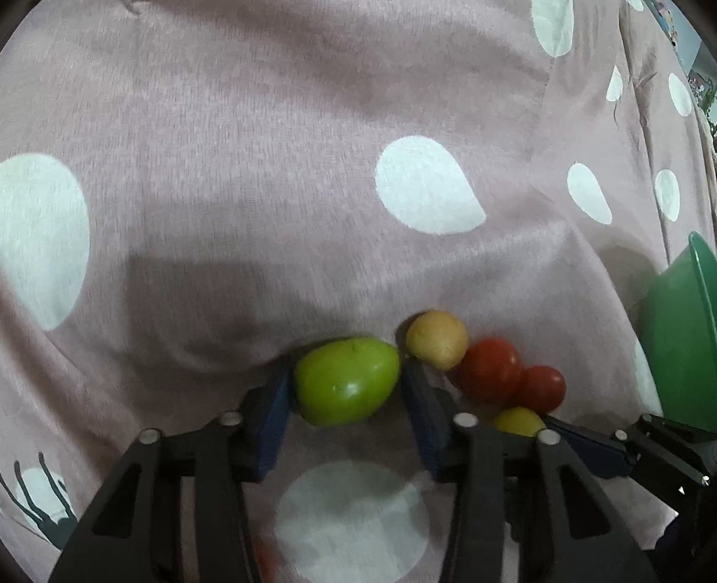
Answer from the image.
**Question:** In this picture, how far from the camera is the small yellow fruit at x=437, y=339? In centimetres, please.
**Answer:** approximately 11.3 cm

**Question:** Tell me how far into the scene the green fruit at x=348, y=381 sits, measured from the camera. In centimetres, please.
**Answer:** approximately 9.5 cm

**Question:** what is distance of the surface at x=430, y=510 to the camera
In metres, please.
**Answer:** approximately 0.097 m

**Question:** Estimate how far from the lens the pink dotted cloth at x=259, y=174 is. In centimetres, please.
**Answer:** approximately 11.0 cm

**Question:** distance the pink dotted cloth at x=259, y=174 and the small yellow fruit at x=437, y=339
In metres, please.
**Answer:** approximately 0.102 m

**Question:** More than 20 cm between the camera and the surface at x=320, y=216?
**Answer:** no

